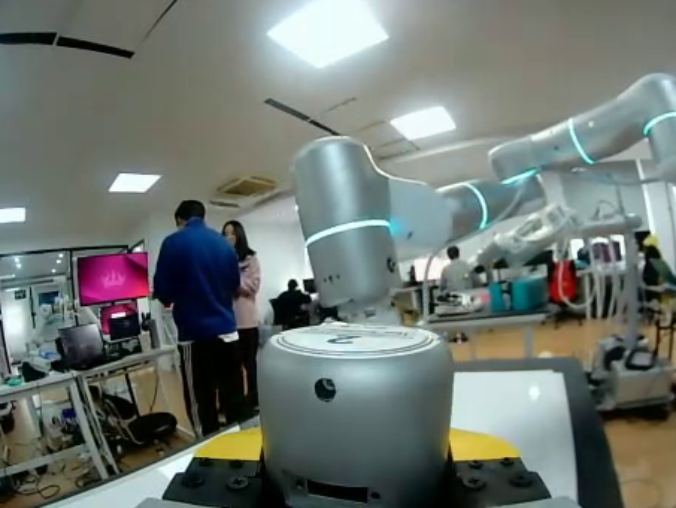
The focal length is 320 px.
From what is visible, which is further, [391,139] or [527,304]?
[391,139]

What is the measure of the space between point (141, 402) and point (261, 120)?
3305 millimetres

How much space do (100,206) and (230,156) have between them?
2.329 m

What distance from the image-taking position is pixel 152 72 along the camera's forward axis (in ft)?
5.641

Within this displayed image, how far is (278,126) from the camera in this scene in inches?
118.10

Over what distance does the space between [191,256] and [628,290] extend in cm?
267.2

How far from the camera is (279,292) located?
616.5cm

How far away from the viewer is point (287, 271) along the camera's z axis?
630.3 centimetres

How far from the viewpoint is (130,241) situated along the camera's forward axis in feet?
16.604

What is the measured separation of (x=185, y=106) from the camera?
2.279m

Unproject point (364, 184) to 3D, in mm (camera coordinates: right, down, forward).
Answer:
(29, -77, 341)

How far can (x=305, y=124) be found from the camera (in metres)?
3.070

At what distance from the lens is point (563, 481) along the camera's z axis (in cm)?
22.0

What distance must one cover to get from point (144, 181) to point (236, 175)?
1275 millimetres

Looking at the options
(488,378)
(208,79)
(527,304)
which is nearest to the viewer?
(488,378)

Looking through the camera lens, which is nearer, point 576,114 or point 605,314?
point 576,114

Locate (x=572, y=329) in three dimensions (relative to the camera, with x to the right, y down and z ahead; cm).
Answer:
(297.9, 87.4, 313.4)
